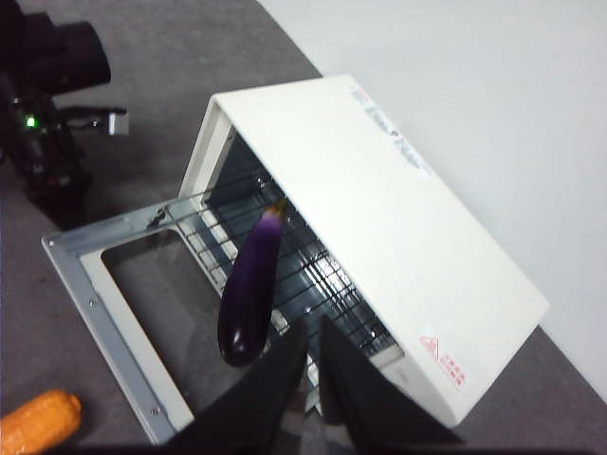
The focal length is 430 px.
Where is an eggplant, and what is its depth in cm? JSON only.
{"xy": [245, 310], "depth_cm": 39.1}
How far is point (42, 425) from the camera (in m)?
0.346
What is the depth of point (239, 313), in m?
0.390
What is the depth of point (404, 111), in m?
0.792
